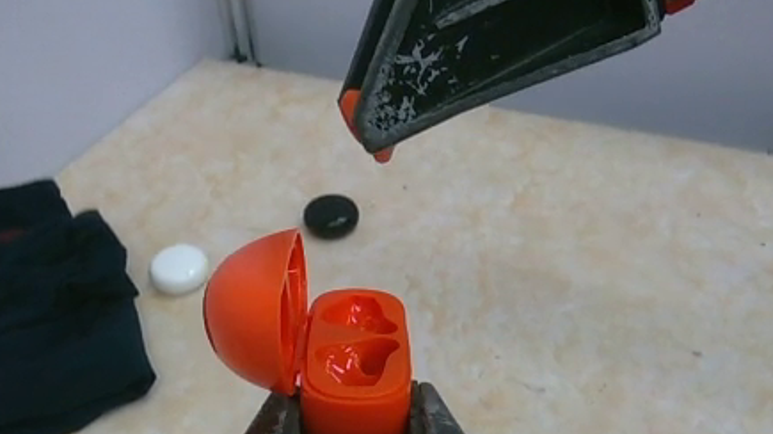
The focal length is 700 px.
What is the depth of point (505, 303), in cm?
54.1
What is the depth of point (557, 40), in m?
0.181
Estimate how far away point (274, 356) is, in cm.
12.3
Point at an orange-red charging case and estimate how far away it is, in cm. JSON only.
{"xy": [340, 354], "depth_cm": 13.2}
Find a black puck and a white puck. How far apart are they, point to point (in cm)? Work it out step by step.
Black puck: pixel (329, 214), depth ≈ 60.4 cm
White puck: pixel (178, 267), depth ≈ 56.7 cm
Offset across the image ≈ 13.1 cm
Depth offset = 60.4 − 56.7 = 3.7 cm
Total distance = √(offset across the image² + depth offset²) = √(13.1² + 3.7²) = 13.6 cm
